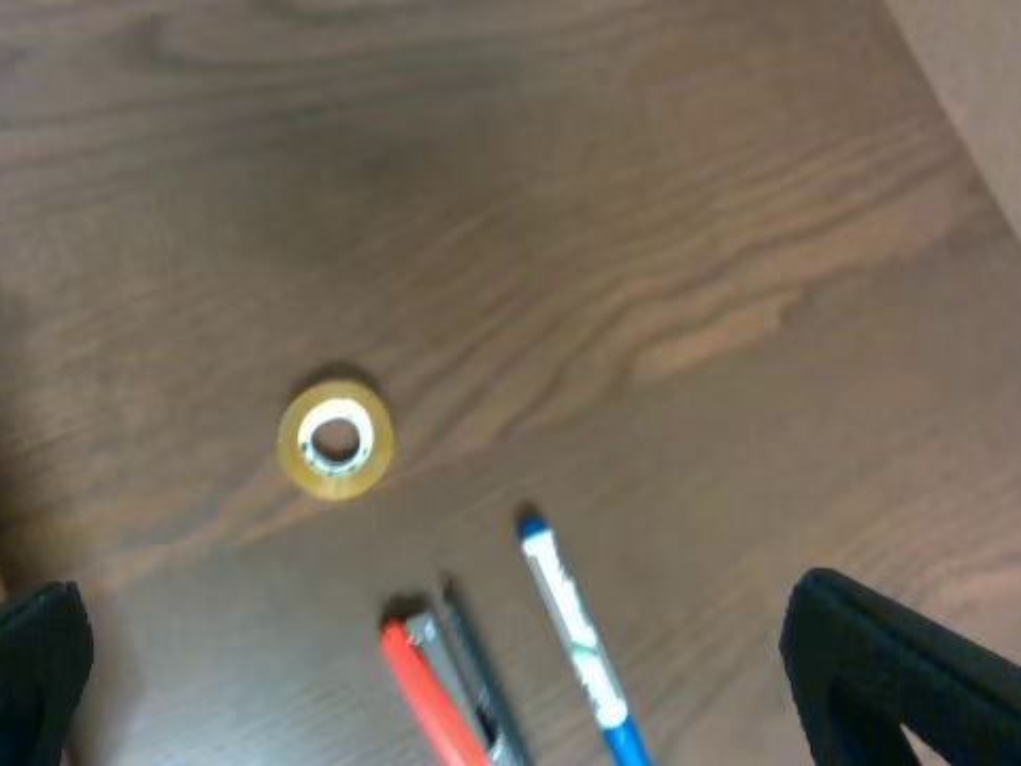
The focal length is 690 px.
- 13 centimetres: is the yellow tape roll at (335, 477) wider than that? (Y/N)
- N
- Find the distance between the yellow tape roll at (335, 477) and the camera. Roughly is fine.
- It's 13 inches away.
